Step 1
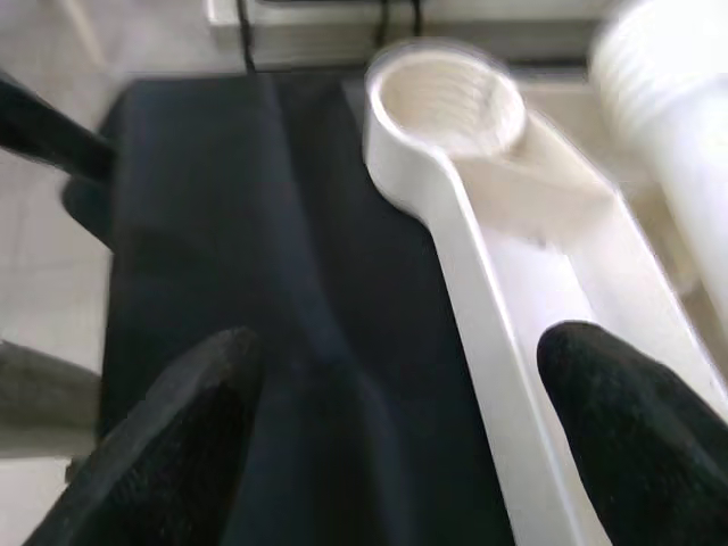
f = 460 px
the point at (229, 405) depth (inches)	3.0
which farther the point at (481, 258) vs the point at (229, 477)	point at (481, 258)
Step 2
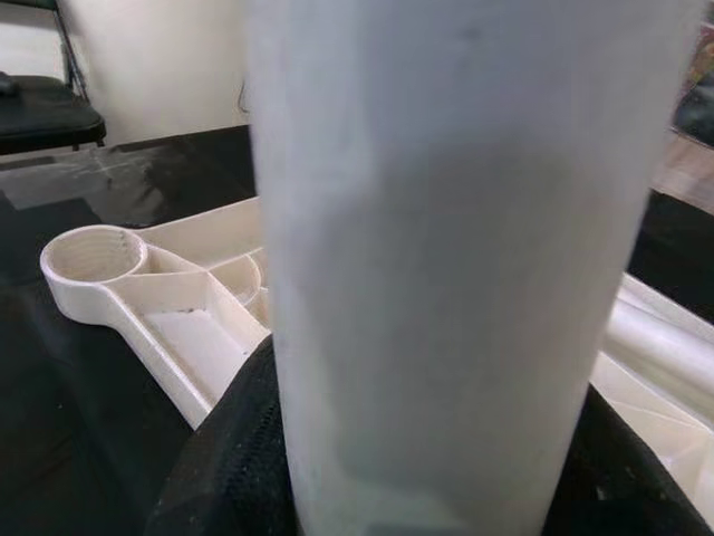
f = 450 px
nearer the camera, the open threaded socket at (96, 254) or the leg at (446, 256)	leg
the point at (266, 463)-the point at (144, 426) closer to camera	point at (266, 463)
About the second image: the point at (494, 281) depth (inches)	2.0
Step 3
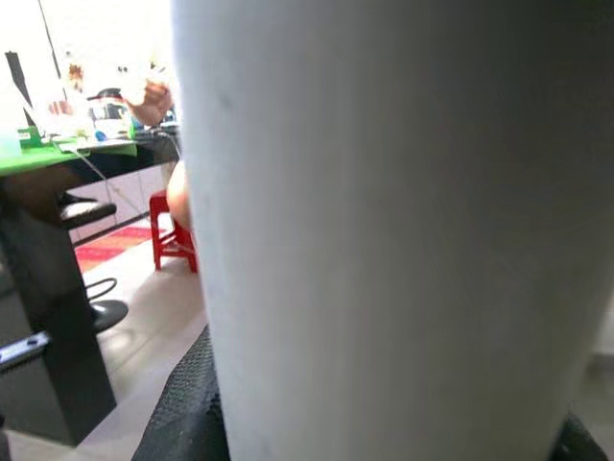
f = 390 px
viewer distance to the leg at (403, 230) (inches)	1.8
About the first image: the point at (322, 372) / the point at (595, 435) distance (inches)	4.9
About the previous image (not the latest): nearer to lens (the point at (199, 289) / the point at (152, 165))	point at (199, 289)
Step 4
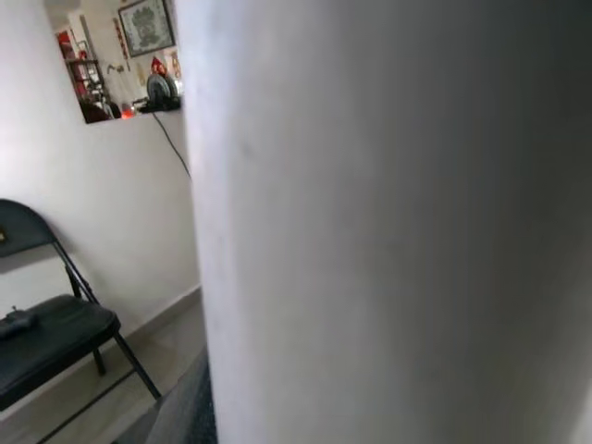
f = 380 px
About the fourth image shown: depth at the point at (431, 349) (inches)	2.2
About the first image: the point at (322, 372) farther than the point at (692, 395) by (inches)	4.7
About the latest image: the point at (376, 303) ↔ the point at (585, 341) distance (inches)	1.5
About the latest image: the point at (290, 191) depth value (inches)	2.0
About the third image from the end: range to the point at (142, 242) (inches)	11.6
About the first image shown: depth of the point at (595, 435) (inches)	3.1
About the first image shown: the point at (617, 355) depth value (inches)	3.1
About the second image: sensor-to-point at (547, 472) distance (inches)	2.4
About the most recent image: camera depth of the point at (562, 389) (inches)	2.5
